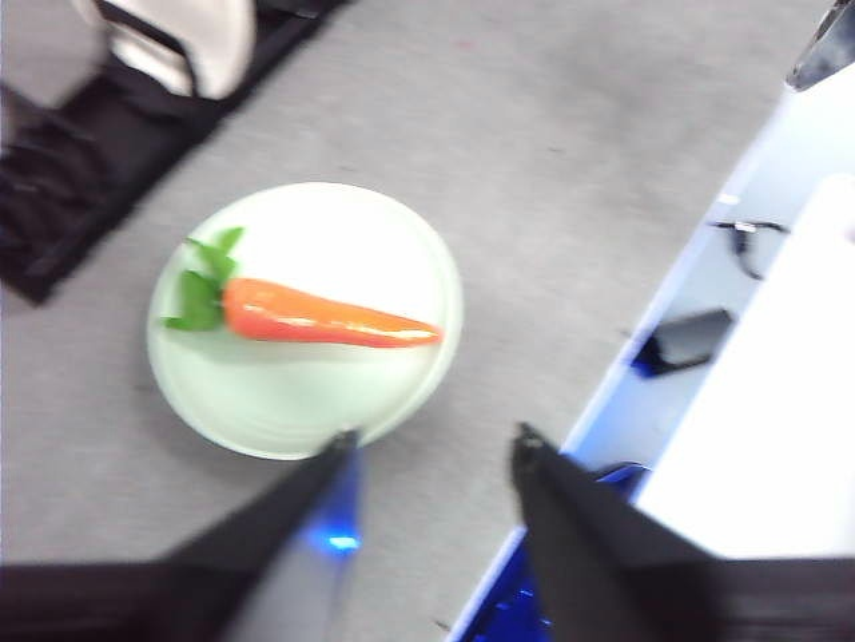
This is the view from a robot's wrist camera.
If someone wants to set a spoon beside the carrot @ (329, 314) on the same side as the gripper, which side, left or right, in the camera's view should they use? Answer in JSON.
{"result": "right"}
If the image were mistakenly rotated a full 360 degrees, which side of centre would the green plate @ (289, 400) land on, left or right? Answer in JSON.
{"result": "left"}
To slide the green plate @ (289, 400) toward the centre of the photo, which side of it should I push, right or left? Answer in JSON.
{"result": "left"}
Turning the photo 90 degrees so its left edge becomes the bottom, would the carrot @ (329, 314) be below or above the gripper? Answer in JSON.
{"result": "below"}
